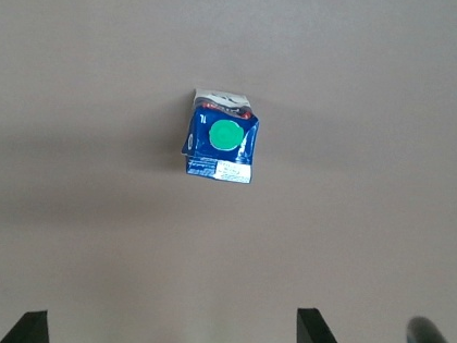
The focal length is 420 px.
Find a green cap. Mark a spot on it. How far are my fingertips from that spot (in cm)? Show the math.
Where the fingertips would meet: at (172, 316), depth ~ 16.4 cm
Green cap: at (225, 133), depth ~ 44.1 cm
Ahead = object depth - fingertip depth = 44.1 - 16.4 = 27.7 cm
Right of the fingertips ~ 3.7 cm
Down from the fingertips ~ -9.1 cm
Total distance = sqrt(ahead**2 + right**2 + down**2) = sqrt(27.7**2 + 3.7**2 + (-9.1)**2) = 29.4 cm
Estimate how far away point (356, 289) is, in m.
0.714
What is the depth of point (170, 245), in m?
0.684
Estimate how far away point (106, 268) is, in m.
0.690
